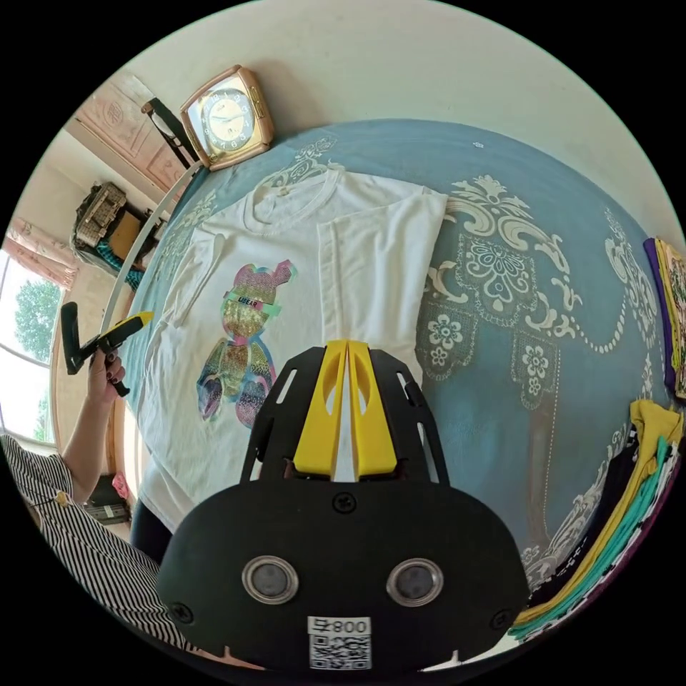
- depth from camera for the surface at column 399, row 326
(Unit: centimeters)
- 20.7cm
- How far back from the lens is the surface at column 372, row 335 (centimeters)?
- 21.4cm
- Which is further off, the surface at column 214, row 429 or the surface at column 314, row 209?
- The surface at column 314, row 209
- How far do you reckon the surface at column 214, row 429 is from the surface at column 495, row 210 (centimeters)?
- 51.1cm
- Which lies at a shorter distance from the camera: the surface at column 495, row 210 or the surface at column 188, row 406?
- The surface at column 495, row 210
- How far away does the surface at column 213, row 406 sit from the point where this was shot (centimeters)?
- 24.8cm
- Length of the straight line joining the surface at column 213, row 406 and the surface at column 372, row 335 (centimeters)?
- 24.3cm
